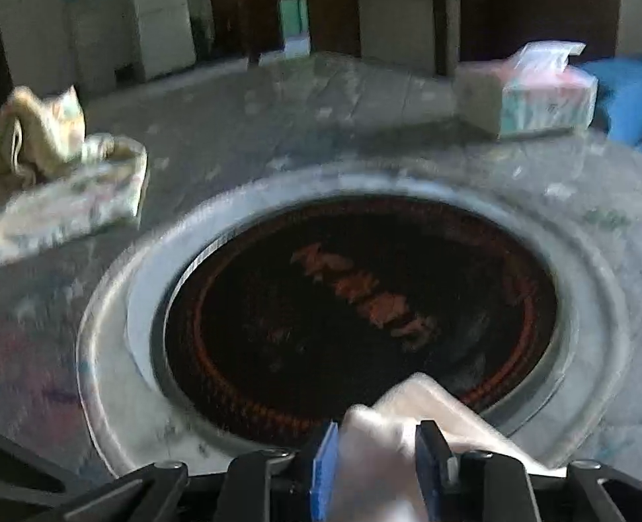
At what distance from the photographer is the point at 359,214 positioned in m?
0.350

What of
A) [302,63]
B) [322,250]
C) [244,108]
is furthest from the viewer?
[302,63]

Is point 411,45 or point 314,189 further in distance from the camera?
point 411,45

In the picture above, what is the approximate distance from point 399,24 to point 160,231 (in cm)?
263.2

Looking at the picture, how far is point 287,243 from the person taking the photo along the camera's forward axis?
0.330 meters

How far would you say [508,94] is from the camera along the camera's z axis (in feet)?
1.324

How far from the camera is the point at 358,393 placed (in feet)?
0.721

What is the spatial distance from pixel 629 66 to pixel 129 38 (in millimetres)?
4206

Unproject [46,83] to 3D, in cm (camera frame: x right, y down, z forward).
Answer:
(-267.6, -176.3, 399.0)

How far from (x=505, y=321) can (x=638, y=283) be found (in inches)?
3.81

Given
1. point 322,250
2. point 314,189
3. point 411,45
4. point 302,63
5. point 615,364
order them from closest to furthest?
1. point 615,364
2. point 322,250
3. point 314,189
4. point 302,63
5. point 411,45

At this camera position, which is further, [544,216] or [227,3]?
[227,3]

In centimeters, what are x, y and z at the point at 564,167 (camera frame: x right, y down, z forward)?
(20.8, -8.6, 38.4)

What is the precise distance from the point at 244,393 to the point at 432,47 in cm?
261.3

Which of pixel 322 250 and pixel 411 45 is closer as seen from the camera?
pixel 322 250

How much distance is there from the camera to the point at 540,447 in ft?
0.584

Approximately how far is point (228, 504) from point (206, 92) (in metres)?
0.702

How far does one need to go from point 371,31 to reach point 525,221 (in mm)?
2793

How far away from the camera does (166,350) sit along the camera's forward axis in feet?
0.846

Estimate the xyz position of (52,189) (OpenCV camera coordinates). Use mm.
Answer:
(-282, -80, 456)

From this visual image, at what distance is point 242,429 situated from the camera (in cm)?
21.0

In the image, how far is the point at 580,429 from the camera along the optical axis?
18.2 centimetres

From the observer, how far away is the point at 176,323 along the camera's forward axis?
276 millimetres
